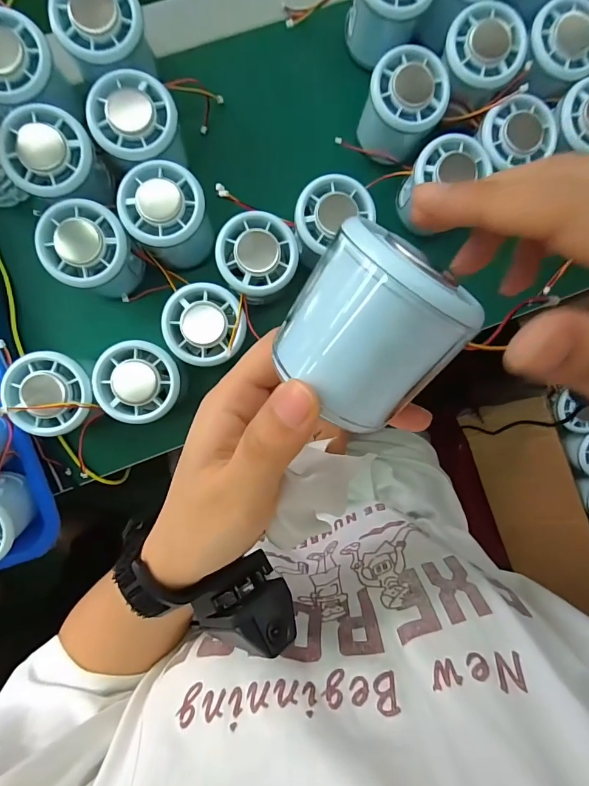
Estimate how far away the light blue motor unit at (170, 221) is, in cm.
28.8
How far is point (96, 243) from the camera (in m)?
0.26
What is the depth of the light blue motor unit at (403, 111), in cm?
30.1
